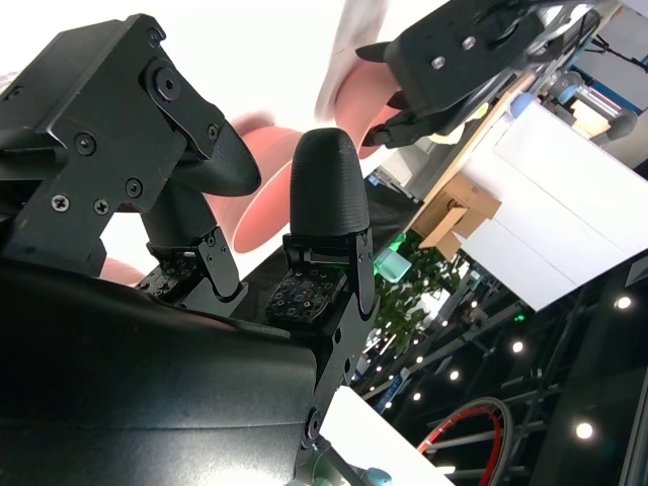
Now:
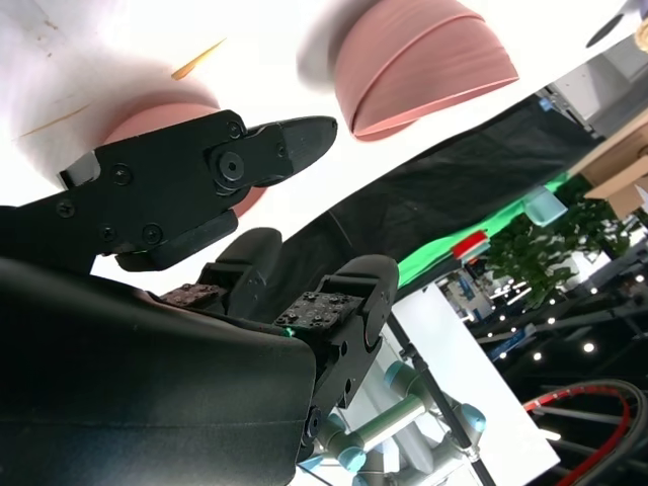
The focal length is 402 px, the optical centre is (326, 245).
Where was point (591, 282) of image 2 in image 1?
[441, 317]
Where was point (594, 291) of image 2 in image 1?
[445, 323]
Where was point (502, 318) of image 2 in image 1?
[379, 369]
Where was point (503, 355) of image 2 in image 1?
[389, 405]
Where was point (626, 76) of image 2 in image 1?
[424, 150]
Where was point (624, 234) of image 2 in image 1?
[454, 271]
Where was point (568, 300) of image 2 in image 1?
[428, 337]
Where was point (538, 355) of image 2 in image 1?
[417, 395]
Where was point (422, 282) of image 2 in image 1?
hidden
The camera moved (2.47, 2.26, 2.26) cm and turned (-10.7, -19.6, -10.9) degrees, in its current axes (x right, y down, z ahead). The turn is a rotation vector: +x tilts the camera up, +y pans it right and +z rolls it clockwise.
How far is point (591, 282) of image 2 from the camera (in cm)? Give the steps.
Match in image 1: (441, 317)
Lens distortion: small
Corrected for the turn = (441, 317) rotated by (10.7, 19.6, 10.9) degrees = (596, 284)
Disparity in x = 596 − 591 = 5 px, too small to triangulate
Depth ≈ 441.0 cm
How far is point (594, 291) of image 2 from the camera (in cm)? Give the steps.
Match in image 1: (445, 323)
Lens distortion: small
Corrected for the turn = (445, 323) rotated by (10.7, 19.6, 10.9) degrees = (599, 292)
Disparity in x = 599 − 594 = 5 px, too small to triangulate
Depth ≈ 440.7 cm
